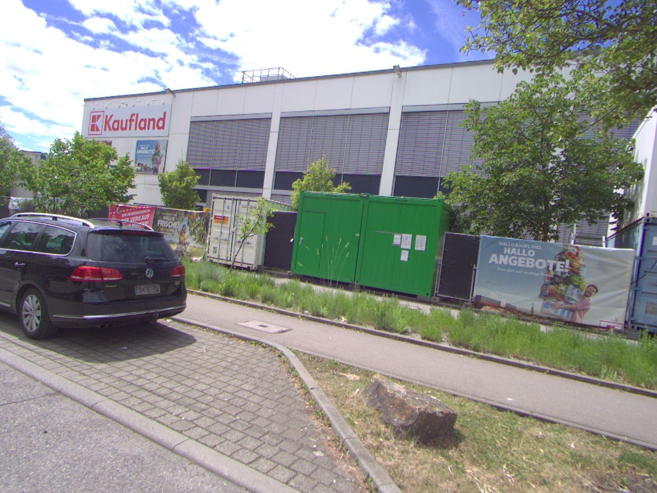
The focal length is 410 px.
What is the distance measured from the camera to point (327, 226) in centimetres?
1363

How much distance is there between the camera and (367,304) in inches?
316

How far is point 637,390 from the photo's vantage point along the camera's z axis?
16.9ft

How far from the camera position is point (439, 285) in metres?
11.9

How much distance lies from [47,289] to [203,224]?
1189cm

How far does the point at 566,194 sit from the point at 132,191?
100 feet

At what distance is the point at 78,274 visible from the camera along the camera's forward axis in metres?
4.55

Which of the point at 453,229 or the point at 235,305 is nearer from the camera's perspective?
the point at 235,305

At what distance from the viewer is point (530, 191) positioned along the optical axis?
37.6 ft

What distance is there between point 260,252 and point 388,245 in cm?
511

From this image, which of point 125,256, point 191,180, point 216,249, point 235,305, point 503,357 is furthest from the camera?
point 191,180

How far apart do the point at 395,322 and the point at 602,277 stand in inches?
250

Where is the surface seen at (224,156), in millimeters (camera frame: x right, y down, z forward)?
(-7209, -5988, 27999)

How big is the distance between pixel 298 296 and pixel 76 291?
4.77 meters

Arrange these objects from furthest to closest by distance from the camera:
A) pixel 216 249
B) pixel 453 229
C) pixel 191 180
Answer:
1. pixel 191 180
2. pixel 216 249
3. pixel 453 229

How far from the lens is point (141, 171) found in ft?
104

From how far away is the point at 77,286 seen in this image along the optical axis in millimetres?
4564

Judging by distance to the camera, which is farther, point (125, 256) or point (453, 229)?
point (453, 229)

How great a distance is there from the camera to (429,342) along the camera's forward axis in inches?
253

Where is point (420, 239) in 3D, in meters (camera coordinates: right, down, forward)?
(2.74, -0.20, 12.17)

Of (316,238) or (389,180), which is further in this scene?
(389,180)

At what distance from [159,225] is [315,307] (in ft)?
40.9

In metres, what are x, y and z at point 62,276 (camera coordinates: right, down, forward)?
(-3.05, 0.33, 4.54)
